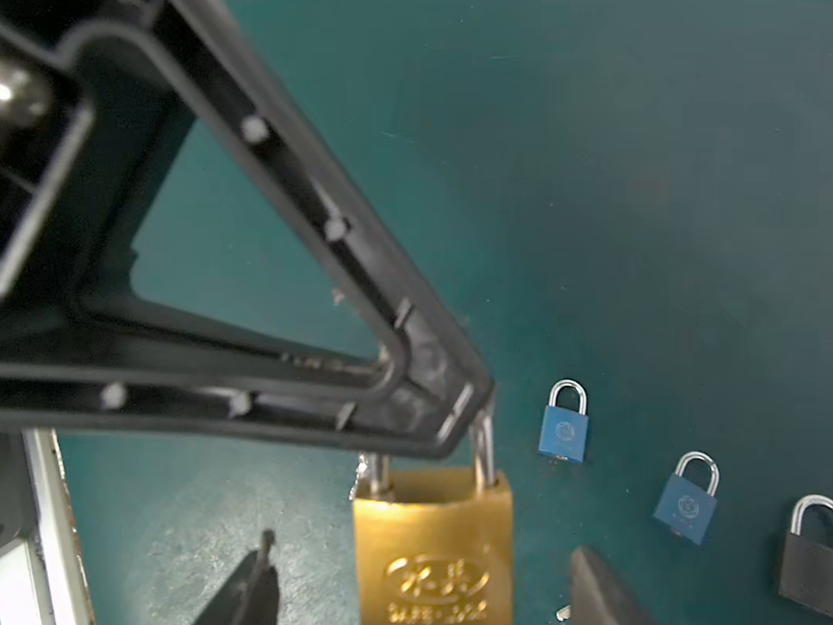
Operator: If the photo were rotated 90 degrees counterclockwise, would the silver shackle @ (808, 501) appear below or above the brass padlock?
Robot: above
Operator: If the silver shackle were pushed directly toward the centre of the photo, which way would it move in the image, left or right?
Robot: left
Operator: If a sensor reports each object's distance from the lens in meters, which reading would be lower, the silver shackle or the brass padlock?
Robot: the brass padlock
